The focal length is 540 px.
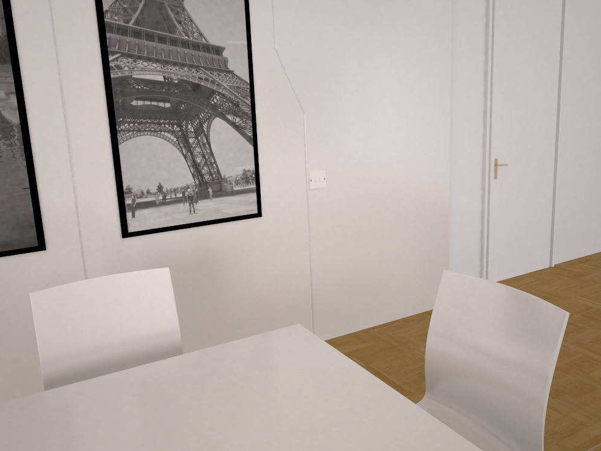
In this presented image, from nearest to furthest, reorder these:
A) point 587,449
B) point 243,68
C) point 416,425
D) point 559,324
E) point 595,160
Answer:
point 416,425 → point 559,324 → point 587,449 → point 243,68 → point 595,160

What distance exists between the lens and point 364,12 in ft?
10.6

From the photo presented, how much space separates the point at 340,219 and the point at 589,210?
9.29 feet

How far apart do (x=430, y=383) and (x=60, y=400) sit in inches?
47.1

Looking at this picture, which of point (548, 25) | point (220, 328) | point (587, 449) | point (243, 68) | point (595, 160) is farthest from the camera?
point (595, 160)

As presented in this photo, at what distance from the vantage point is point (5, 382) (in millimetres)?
2615

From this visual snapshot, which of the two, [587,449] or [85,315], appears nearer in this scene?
[85,315]

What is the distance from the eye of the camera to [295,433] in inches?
52.7

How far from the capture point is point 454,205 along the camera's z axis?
408 centimetres

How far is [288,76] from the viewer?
305 cm

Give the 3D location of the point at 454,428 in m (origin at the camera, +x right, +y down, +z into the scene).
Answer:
(0.50, 0.66, 1.77)

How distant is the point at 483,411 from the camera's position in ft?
5.70

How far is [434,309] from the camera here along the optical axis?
6.15 ft

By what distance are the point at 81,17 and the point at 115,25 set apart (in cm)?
15

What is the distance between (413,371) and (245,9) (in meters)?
2.20

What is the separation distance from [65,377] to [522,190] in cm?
373

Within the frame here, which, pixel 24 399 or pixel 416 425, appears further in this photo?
pixel 24 399

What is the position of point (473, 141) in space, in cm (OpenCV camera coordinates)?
(130, -64, 406)

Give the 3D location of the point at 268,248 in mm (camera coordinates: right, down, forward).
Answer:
(-190, 134, 3183)

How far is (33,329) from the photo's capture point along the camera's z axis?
8.64ft

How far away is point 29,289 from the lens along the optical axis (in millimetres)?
2592

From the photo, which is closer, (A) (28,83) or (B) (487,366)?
(B) (487,366)

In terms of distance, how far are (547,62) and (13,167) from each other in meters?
3.89
